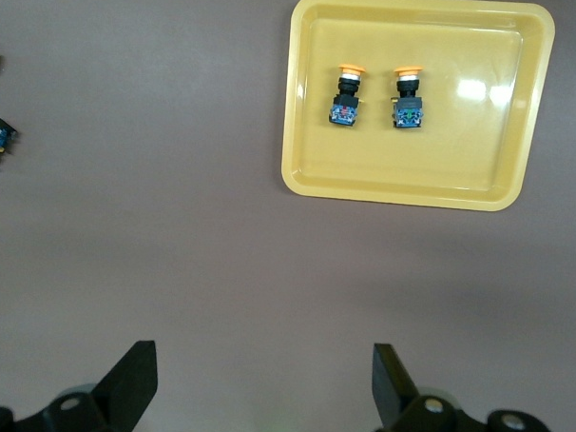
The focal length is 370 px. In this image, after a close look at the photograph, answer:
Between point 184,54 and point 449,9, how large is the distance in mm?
359

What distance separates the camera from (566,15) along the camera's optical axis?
47.1 centimetres

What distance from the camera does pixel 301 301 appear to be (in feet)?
1.94

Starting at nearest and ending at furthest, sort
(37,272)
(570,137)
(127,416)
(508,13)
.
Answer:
(127,416), (508,13), (570,137), (37,272)

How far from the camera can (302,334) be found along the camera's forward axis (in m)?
0.60

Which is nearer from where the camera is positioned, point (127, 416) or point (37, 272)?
point (127, 416)

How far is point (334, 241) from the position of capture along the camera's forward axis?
22.23 inches

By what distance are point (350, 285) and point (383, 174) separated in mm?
180

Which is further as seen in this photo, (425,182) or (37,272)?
(37,272)

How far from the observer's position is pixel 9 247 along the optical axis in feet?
2.02

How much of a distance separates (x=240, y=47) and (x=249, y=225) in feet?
0.84

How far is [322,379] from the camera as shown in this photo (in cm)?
61.9

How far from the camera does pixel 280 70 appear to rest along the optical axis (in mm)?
518

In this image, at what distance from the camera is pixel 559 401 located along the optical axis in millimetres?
589

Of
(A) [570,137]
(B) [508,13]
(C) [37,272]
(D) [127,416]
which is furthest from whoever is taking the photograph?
(C) [37,272]

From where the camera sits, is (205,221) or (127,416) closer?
(127,416)

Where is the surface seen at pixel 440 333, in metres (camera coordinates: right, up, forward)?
(0.244, -0.188, 0.581)

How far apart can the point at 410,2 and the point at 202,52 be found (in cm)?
28.5

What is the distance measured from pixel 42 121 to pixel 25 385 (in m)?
0.48

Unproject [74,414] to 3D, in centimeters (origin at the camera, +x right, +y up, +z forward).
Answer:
(-5.9, -5.5, 10.1)

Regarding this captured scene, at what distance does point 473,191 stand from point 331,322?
0.29 m

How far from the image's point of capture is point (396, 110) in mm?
491

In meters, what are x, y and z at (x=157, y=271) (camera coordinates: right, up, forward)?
(-0.214, -0.091, 0.602)
